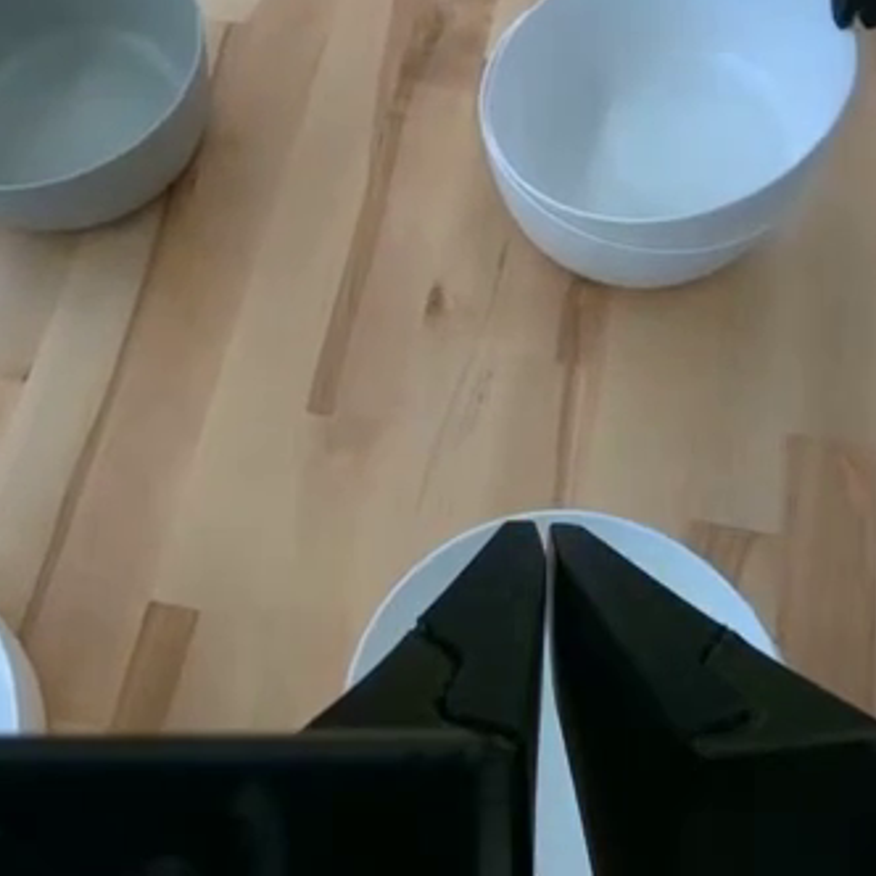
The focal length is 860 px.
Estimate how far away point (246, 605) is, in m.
0.363
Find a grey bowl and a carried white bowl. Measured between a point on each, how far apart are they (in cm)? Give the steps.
Grey bowl: at (32, 46), depth ≈ 45.6 cm
Carried white bowl: at (674, 72), depth ≈ 43.0 cm
Difference in the image plane ≈ 33.9 cm
Depth difference = 45.6 − 43.0 = 2.6 cm
Total distance = √(difference in the image plane² + depth difference²) = √(33.9² + 2.6²) = 34.0 cm
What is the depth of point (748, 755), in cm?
4.9
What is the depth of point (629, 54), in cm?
43.0
